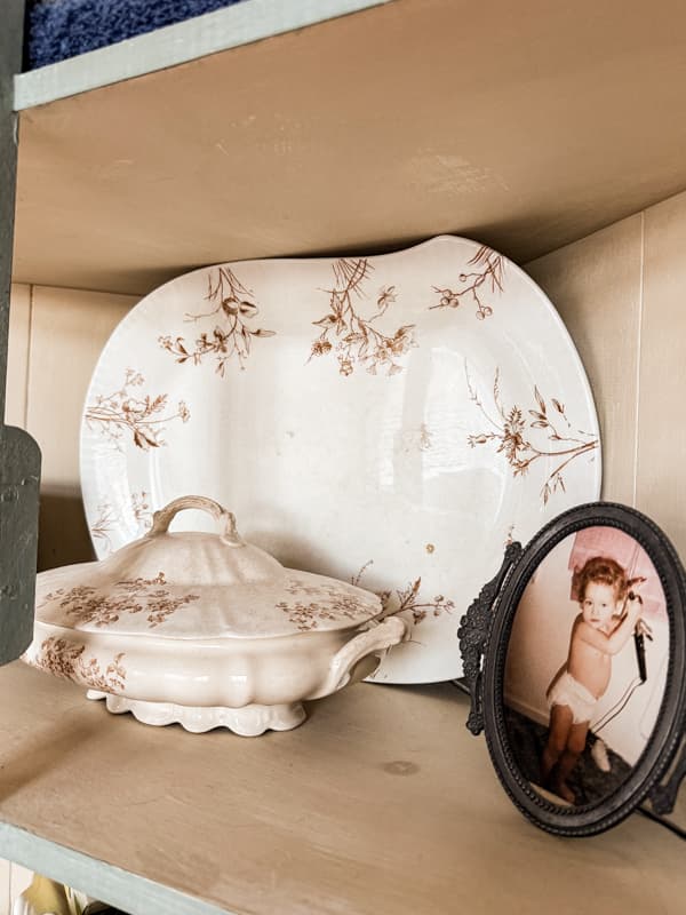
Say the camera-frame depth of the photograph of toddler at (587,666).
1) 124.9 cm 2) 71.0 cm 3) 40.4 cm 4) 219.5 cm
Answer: 2)
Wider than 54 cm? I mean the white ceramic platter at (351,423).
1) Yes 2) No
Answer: 2)
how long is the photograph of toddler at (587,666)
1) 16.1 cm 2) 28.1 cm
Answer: 1)
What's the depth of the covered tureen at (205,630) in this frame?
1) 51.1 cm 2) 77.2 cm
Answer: 2)
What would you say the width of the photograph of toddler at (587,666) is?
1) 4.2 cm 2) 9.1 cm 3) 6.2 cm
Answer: 2)
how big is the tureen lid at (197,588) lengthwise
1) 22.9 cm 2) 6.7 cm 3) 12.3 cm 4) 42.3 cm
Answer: 1)
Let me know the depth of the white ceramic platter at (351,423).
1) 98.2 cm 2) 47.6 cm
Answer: 1)
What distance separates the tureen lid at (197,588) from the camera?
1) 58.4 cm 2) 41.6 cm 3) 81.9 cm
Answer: 3)
